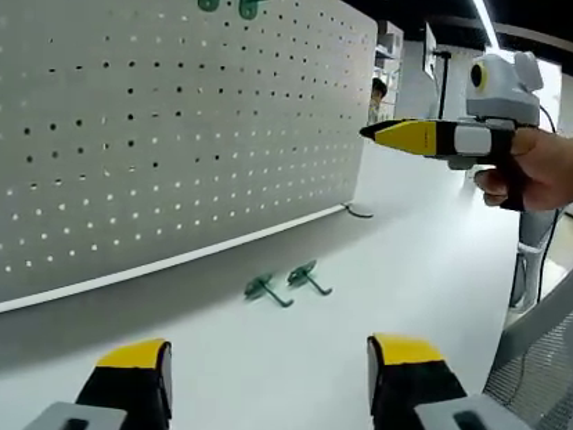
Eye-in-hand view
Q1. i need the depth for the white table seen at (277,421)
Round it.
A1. I'd estimate 18 centimeters.

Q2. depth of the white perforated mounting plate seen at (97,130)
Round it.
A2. 22 centimeters.

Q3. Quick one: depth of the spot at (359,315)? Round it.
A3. 30 centimeters.

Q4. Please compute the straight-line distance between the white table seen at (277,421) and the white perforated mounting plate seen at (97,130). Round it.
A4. Looks like 29 centimeters.

